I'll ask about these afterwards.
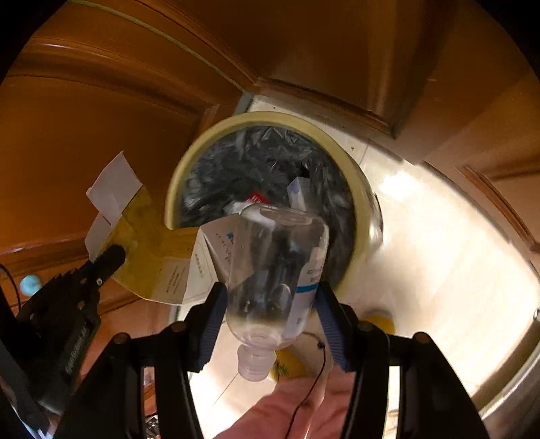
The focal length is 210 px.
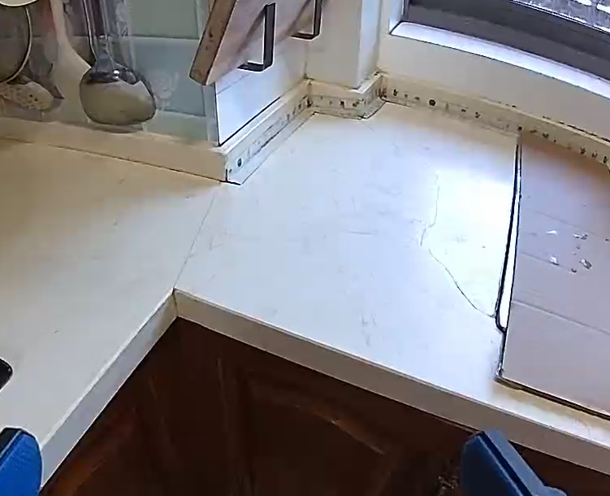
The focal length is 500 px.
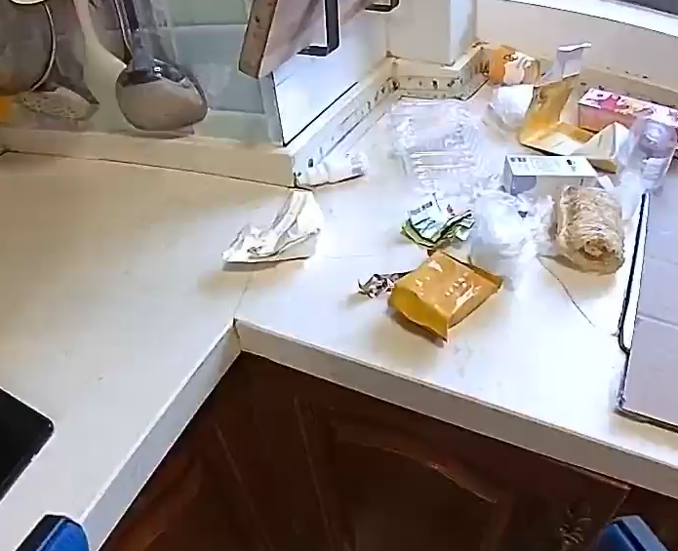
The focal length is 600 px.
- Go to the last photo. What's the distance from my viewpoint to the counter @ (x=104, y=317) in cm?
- It's about 51.6 cm away.
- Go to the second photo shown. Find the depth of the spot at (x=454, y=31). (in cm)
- Its depth is about 83.8 cm.
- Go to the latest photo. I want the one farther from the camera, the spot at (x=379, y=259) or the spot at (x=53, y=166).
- I'd go with the spot at (x=53, y=166).
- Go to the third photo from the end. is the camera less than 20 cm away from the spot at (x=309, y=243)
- Yes.
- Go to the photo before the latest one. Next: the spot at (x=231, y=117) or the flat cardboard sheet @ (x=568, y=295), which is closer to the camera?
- Looks like the flat cardboard sheet @ (x=568, y=295).
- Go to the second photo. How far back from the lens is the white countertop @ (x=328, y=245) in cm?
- The depth is 53.0 cm.
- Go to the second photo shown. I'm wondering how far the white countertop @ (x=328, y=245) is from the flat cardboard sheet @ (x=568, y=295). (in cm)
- Around 26.5 cm, point to point.
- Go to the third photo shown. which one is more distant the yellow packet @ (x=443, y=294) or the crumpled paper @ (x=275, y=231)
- The crumpled paper sits farther back.
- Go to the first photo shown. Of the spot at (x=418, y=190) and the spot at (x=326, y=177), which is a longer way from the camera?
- The spot at (x=418, y=190) lies farther out.
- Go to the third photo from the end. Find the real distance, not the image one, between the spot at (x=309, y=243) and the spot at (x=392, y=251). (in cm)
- I get 33.0 cm.
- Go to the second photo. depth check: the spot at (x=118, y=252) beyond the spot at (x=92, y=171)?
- No.
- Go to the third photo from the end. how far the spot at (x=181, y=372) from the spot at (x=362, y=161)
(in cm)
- Best guess: 39.6 cm.
